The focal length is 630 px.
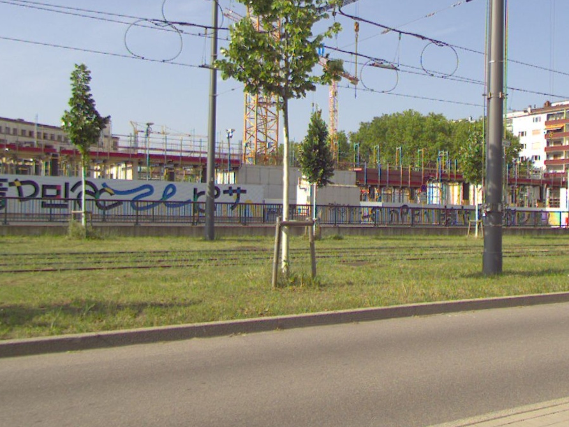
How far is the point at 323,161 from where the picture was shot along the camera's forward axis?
1107 inches

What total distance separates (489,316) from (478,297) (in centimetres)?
78

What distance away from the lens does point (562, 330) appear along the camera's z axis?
727 centimetres

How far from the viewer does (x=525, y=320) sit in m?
7.77

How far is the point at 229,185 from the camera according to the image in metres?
40.7

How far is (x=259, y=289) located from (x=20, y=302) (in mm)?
3229

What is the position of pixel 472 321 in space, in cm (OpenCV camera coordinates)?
(231, 127, 767)

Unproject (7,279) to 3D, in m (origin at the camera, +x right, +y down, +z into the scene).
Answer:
(-4.85, 1.10, 11.24)

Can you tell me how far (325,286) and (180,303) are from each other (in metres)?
2.73

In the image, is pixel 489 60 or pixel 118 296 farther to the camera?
pixel 489 60

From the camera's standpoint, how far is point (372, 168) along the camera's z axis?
5457 centimetres

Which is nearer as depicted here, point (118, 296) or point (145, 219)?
point (118, 296)

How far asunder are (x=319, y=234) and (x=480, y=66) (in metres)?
17.2

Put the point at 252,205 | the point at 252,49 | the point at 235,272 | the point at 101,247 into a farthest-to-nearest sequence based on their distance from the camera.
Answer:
the point at 252,205
the point at 101,247
the point at 235,272
the point at 252,49

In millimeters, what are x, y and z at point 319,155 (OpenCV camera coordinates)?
(1566, -2493, 27869)

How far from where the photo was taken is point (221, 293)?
29.7 ft

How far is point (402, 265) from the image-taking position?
46.2ft

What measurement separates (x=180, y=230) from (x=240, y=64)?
698 inches

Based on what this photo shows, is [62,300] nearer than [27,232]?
Yes

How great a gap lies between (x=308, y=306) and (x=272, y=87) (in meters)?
3.77

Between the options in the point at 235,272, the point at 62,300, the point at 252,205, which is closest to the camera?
the point at 62,300

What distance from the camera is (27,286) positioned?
10.0 m

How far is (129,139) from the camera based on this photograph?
144 feet
